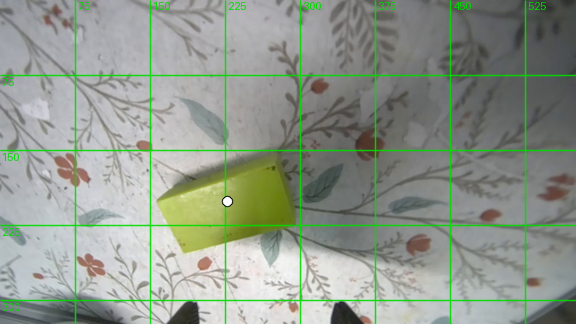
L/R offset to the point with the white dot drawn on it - Left 1.6 cm
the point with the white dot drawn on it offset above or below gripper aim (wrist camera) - Up 3.9 cm
